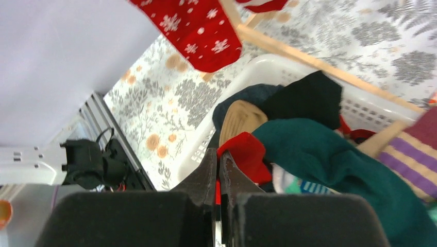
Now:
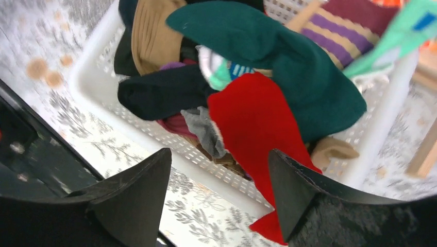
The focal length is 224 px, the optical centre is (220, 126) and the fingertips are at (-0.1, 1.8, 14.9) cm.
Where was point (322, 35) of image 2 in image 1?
[406, 164]
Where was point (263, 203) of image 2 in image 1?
out of view
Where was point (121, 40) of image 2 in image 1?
[212, 138]
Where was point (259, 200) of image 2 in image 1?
out of view
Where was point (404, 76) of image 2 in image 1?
out of view
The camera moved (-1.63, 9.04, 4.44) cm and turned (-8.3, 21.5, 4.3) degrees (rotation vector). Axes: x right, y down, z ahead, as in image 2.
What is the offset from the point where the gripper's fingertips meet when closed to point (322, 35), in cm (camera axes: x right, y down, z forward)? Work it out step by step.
Same point in image 1: (406, 164)
Lens distortion: small
Without the rotation = (406, 164) rotated by (8.3, -21.5, -4.3) degrees = (293, 118)
Parallax in y = 118 - 35 = 83 px
Pixels from centre = 118 - 126 = -8 px
Depth = (focal length × move down - pixels from centre × move ahead) / parallax = (224 × 9.04 - (-8) × 4.44) / 83 = (2024.96 - (-35.52)) / 83 = 2060.48 / 83 = 24.8 cm
Right of the camera ≈ 11.5 cm
Down from the camera ≈ -10.2 cm
Offset = (right, down, depth) - fingertips = (11.5, -10.2, 24.8) - (-0.1, 1.8, 14.9) = (11.6, -12.0, 9.9) cm
Would the fingertips close on that exact spot? no
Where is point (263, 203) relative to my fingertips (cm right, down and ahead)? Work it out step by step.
Same point in image 1: out of view, so can't triangulate
Estimated depth ≈ 24.3 cm
Right of the camera = (x - centre x) × depth / focal length = (263 - 220) × 24.3 / 224 = 4.7 cm
Down from the camera = (y - centre y) × depth / focal length = (203 - 126) × 24.3 / 224 = 8.4 cm
Offset = (right, down, depth) - fingertips = (4.7, 8.4, 24.3) - (-0.1, 1.8, 14.9) = (4.8, 6.6, 9.4) cm
Would the fingertips close on that exact spot? no
